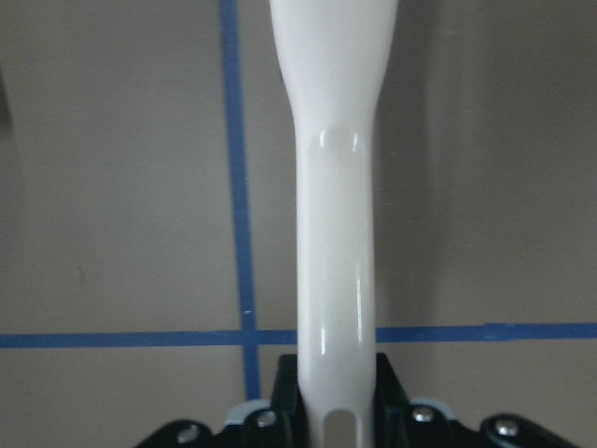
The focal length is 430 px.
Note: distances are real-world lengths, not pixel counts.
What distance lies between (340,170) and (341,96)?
2.2cm

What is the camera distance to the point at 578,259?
23.5 cm

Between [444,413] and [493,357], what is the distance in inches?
6.23

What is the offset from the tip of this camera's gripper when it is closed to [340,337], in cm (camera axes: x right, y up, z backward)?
(0.0, 2.6, 3.4)

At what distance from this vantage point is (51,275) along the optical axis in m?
0.27

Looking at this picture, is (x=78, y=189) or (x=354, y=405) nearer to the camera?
(x=354, y=405)

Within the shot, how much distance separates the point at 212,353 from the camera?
0.27 meters

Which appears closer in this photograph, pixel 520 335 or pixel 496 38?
pixel 496 38

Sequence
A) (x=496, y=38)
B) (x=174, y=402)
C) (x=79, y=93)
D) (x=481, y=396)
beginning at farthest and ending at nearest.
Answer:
(x=174, y=402) > (x=481, y=396) > (x=79, y=93) > (x=496, y=38)

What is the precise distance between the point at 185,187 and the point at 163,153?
0.072 ft

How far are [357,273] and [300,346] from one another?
0.03 m

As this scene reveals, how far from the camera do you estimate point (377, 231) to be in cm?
24.1

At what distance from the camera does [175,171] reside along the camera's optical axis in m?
0.24

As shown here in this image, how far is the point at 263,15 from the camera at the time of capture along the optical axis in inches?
8.63

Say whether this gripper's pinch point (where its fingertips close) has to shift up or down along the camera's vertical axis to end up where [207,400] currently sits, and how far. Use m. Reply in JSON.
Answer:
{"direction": "down", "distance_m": 0.055}

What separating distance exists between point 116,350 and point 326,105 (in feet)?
0.74

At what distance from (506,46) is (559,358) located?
17.7cm

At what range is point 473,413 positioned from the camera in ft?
0.85

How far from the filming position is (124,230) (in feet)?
0.83

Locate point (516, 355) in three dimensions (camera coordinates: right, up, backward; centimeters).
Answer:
(12.3, -7.8, -25.0)

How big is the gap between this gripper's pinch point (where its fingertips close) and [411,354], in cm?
11.2

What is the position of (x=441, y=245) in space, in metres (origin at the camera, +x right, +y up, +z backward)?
(0.076, -0.014, -0.240)

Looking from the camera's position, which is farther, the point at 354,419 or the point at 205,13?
the point at 205,13

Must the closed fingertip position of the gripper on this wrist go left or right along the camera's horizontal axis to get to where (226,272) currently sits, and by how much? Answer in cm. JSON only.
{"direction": "left", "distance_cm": 5.7}

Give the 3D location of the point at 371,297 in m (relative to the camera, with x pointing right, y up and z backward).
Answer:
(0.020, -0.023, -0.130)

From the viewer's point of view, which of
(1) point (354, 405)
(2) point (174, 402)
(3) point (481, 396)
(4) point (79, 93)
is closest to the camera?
(1) point (354, 405)

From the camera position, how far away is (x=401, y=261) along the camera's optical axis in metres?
0.24
